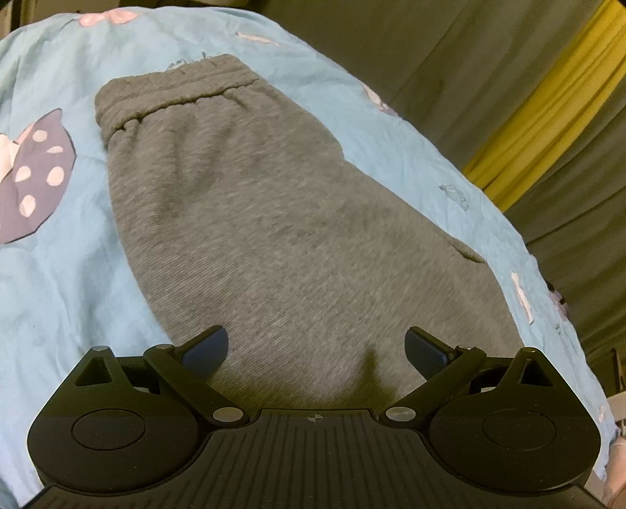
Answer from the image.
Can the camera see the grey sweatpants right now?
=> Yes.
